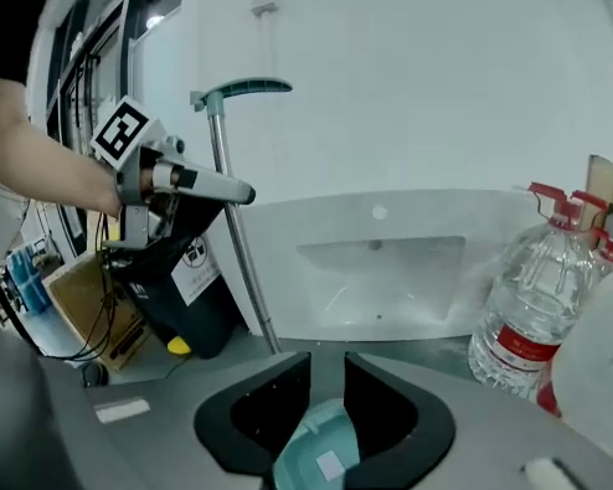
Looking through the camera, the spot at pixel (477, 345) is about 36.6 centimeters away.
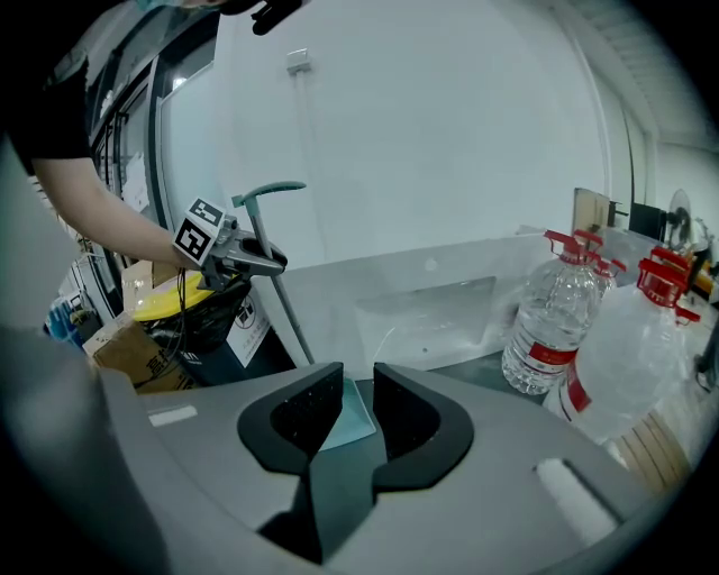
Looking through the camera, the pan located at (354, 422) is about 48.7 centimeters away.
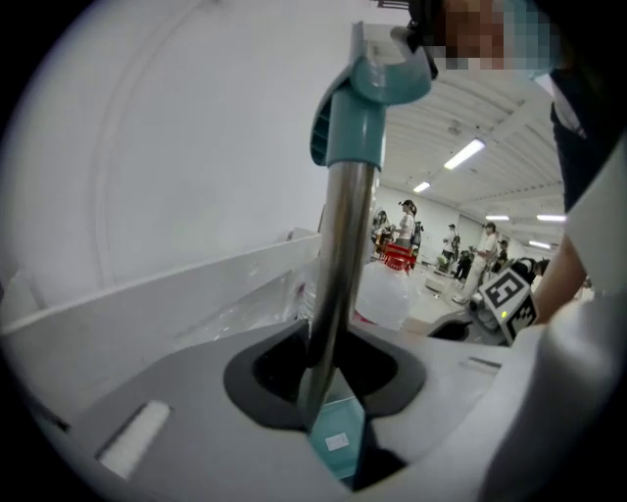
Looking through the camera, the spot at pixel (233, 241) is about 50.8 centimeters away.
